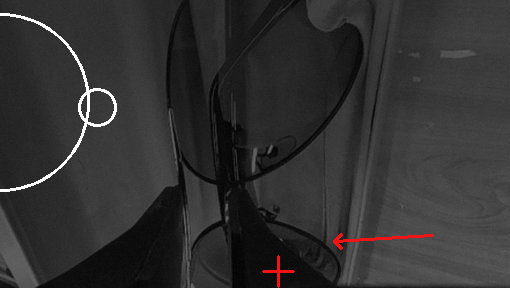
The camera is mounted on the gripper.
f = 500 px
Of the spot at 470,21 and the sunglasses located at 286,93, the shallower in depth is the spot at 470,21.
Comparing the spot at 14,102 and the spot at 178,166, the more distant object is the spot at 178,166.
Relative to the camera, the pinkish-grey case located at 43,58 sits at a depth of 132 millimetres.
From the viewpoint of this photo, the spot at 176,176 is 195 millimetres away.
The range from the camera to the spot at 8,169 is 128 millimetres.
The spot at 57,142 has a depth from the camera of 146 millimetres.
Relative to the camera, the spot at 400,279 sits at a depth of 196 millimetres.
